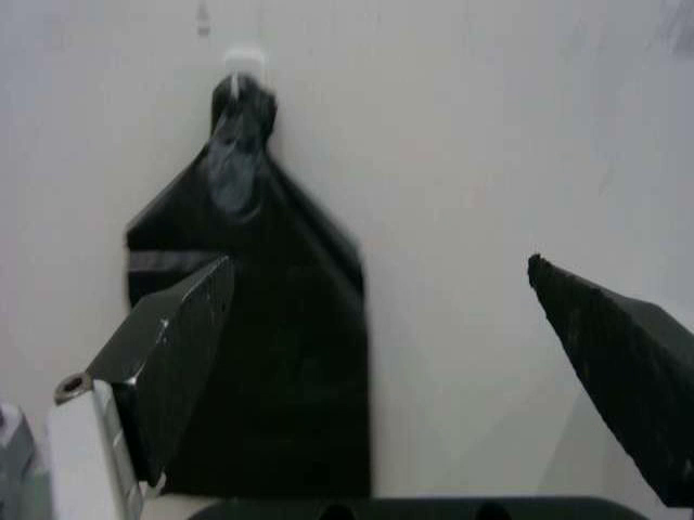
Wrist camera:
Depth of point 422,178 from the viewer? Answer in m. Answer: 0.440 m
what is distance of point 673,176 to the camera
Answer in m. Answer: 0.422 m
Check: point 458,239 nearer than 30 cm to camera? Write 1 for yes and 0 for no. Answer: 0
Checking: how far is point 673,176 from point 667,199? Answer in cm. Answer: 2.2 cm
